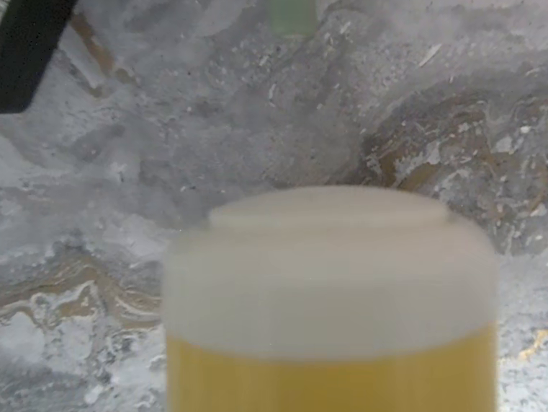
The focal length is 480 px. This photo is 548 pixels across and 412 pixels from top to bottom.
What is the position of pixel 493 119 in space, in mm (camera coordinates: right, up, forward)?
(63, 23, 129)

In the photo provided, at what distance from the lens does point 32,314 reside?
0.174 meters

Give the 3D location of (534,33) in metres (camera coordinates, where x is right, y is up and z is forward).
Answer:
(0.072, 0.045, 0.122)

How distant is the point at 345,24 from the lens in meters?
0.135

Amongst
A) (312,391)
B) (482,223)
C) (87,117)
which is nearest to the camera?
(312,391)

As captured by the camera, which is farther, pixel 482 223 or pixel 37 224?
pixel 37 224

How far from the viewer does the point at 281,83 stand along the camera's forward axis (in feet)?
0.466

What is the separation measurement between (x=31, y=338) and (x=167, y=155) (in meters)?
0.076

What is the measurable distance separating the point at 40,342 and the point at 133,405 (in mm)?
36

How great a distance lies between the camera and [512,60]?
12.5 centimetres

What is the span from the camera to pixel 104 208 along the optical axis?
162 mm

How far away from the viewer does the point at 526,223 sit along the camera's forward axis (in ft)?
0.428

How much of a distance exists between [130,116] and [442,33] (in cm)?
9.6

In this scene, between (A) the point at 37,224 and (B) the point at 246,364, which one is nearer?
(B) the point at 246,364

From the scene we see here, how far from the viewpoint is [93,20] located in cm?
15.3

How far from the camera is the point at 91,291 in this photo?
168mm

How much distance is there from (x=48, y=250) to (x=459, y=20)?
0.144 m

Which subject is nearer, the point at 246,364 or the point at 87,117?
the point at 246,364

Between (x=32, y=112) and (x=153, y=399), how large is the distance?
3.69 inches

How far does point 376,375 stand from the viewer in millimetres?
59

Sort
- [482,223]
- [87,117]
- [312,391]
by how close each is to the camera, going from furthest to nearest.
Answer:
[87,117] > [482,223] > [312,391]

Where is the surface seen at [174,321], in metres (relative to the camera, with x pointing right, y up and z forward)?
(-0.013, -0.015, 0.071)
